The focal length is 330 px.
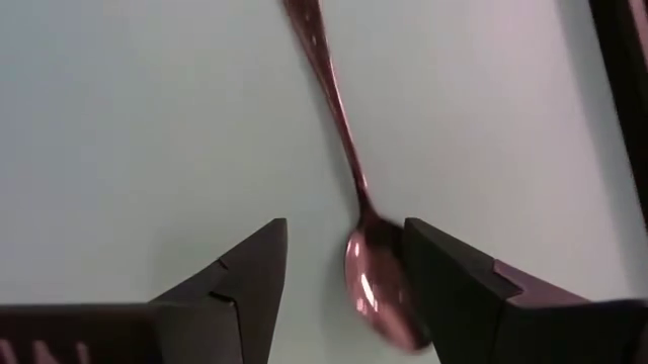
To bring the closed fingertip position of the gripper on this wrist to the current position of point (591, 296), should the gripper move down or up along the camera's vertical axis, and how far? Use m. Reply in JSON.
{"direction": "down", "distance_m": 0.039}

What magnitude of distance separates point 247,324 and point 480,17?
184mm

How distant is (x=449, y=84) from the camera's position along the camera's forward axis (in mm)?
165

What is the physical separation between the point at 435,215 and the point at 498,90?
0.073m

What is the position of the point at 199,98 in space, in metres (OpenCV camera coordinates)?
(-0.056, -0.038, 0.150)

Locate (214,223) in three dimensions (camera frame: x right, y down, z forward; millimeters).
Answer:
(-48, 18, 146)

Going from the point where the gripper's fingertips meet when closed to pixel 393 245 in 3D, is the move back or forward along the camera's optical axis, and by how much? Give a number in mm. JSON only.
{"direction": "forward", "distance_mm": 39}

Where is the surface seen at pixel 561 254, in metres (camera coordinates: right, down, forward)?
(0.119, 0.036, 0.164)

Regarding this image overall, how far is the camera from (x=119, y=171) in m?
0.143

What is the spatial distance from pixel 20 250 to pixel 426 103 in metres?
0.191

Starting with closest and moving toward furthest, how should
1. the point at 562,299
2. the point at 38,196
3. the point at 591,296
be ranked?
the point at 562,299
the point at 38,196
the point at 591,296

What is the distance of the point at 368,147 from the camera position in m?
0.157

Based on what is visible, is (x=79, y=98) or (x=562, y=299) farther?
(x=79, y=98)

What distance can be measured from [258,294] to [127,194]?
0.338ft

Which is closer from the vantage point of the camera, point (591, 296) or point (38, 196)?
point (38, 196)

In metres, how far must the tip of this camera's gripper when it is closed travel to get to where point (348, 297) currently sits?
0.052

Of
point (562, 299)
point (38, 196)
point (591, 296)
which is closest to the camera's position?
point (562, 299)

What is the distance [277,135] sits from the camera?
15.3 centimetres

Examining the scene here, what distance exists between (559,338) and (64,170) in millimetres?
175

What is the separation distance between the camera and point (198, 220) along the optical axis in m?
0.145

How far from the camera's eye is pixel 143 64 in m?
0.148

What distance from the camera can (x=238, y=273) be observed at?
68 mm

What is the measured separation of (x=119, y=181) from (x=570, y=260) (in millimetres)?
217

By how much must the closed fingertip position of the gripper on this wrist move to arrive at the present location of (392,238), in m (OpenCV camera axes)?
(0.020, 0.007, 0.039)

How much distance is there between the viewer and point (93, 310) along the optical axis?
0.035 m

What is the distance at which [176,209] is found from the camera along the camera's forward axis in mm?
144
